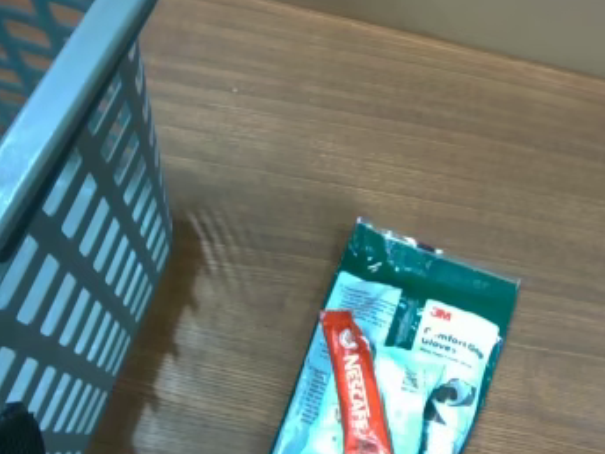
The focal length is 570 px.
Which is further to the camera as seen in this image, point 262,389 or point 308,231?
point 308,231

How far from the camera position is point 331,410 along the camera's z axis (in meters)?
0.38

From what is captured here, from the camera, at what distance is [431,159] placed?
49.0 centimetres

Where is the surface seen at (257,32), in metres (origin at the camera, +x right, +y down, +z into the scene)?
(-0.040, -0.182, 0.543)

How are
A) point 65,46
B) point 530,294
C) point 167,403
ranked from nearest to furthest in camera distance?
1. point 65,46
2. point 167,403
3. point 530,294

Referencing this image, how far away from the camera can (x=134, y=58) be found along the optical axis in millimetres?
257

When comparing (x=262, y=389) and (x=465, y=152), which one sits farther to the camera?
(x=465, y=152)

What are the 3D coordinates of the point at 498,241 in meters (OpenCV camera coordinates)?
(0.163, 0.012, 0.460)

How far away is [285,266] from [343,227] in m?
0.06

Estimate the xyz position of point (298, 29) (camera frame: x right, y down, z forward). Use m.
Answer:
(-0.003, -0.187, 0.544)

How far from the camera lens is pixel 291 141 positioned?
1.628 feet

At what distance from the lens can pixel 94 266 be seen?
0.910 ft

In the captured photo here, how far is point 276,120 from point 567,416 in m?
0.34

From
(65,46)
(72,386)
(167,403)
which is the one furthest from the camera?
(167,403)

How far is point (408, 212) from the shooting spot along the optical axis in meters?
0.47

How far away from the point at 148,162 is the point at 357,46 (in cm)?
29.4

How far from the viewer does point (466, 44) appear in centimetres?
53.9

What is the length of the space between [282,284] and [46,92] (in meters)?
0.29

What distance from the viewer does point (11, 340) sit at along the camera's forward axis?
8.67 inches

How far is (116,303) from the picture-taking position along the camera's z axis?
1.074 feet

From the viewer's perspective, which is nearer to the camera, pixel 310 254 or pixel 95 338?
pixel 95 338

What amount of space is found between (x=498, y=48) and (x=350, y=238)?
0.815 ft

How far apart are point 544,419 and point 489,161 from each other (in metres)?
0.22
